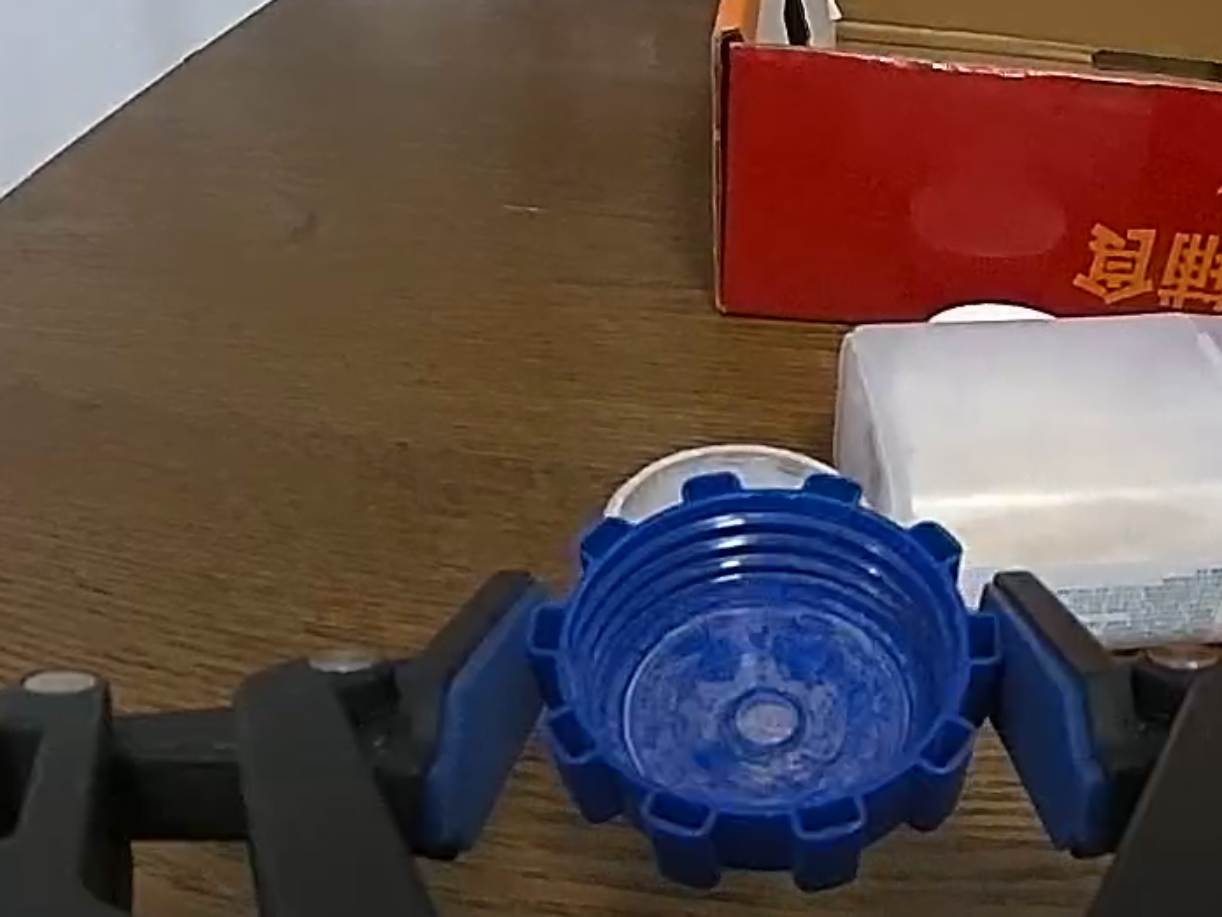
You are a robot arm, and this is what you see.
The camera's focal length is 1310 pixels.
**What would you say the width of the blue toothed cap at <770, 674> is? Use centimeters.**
That'd be about 4.8 centimeters.

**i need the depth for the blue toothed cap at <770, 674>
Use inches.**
5.7 inches or so.

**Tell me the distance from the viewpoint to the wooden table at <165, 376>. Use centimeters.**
That's 28.2 centimeters.

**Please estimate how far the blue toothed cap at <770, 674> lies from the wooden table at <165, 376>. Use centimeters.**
Estimated: 19.8 centimeters.

